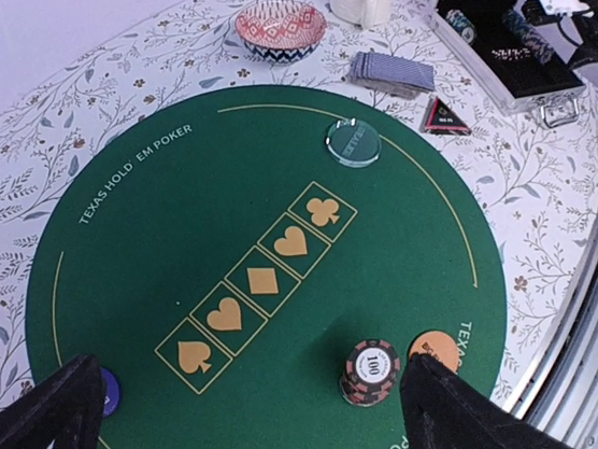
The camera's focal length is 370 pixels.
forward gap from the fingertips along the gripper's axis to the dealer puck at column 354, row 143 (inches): 12.1
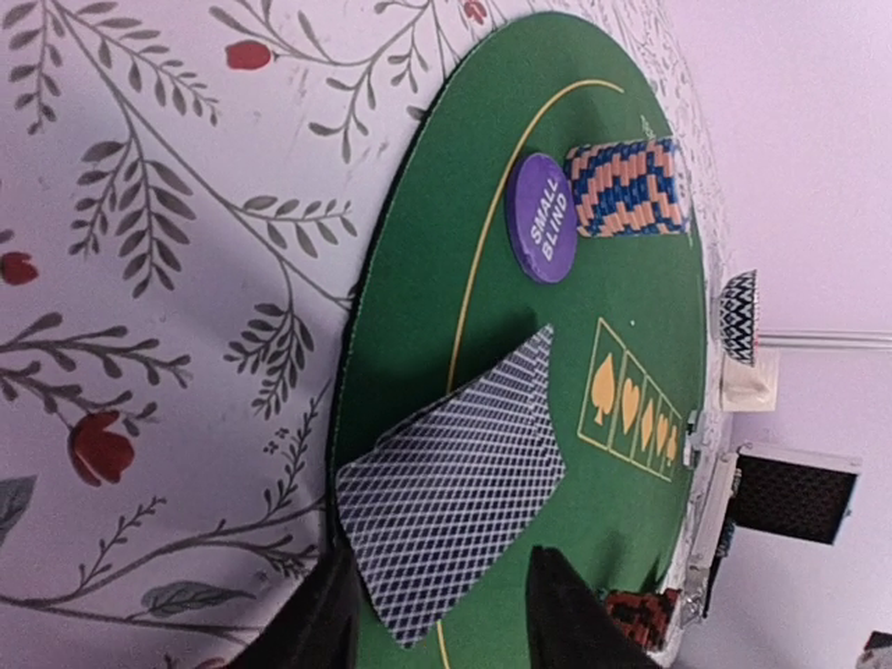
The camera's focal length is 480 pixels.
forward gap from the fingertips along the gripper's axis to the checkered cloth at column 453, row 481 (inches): 1.3
